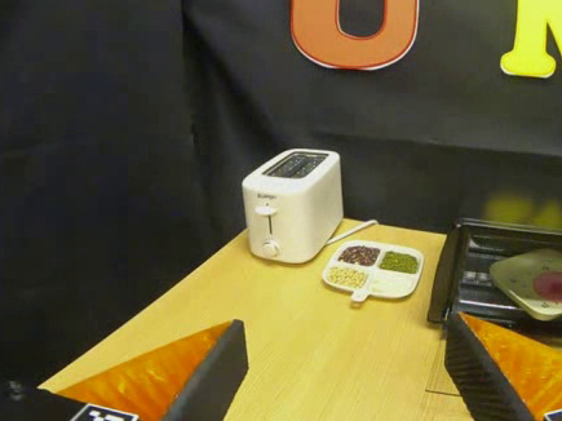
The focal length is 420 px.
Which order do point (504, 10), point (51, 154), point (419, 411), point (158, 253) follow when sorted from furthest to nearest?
point (158, 253)
point (51, 154)
point (504, 10)
point (419, 411)

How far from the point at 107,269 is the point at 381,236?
1.913 ft

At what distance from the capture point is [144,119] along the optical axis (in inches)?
30.74

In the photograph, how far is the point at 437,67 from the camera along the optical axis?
0.67 metres

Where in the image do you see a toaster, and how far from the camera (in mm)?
(291,204), 624 mm

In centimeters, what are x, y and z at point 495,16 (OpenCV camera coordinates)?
(37.5, -38.9, 58.4)

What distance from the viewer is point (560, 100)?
0.59 meters

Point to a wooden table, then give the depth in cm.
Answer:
(330, 416), 39.6 cm

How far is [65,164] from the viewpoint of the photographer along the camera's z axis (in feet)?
2.29

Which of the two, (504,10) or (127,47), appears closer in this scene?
(504,10)

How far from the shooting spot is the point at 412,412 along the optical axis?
385 millimetres

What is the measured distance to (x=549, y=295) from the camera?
1.437 ft

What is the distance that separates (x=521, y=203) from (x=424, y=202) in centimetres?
34.1

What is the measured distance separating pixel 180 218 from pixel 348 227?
1.292 ft

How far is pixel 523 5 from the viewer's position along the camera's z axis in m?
0.55

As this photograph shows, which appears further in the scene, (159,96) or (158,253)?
(158,253)

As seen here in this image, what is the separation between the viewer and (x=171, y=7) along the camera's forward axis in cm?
71.2

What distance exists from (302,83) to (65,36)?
47.7 centimetres

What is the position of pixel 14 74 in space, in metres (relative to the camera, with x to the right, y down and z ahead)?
(-0.465, -0.233, 0.560)
